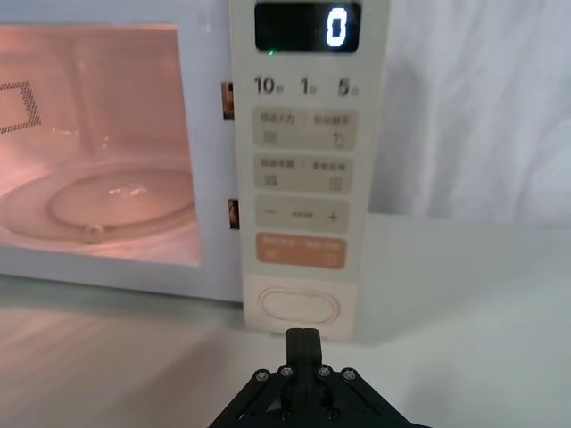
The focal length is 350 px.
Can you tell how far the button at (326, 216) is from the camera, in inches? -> 8.5
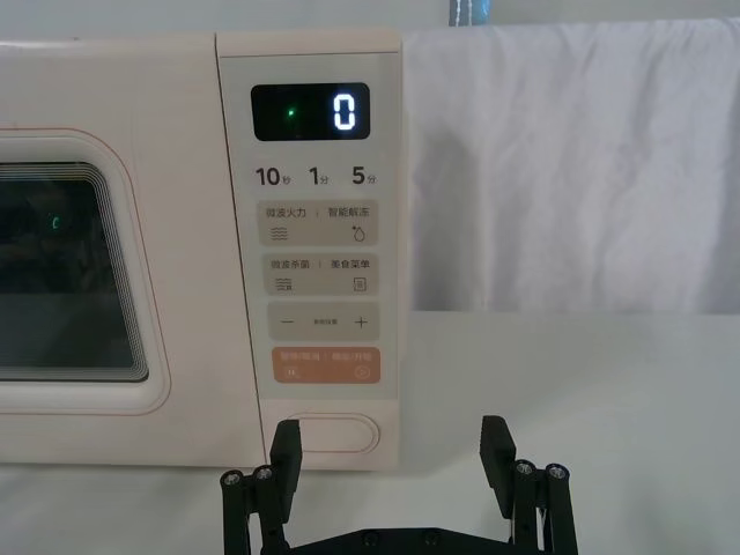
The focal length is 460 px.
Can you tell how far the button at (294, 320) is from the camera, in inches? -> 9.3
